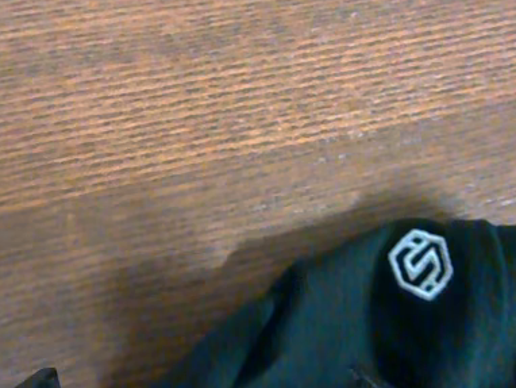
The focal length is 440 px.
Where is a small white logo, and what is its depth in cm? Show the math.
Position in the image: (419, 261)
Edge pixels: (400, 240), (445, 285)
Apparent span = √((445 - 400)² + (285 - 240)²) = 64 px
Real span ≈ 1.7 cm
Distance from the camera = focal length · real span / apparent span = 440 · 1.7 / 64 = 11.7 cm
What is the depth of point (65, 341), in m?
0.123
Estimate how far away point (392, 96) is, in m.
0.139
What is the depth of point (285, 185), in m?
0.133
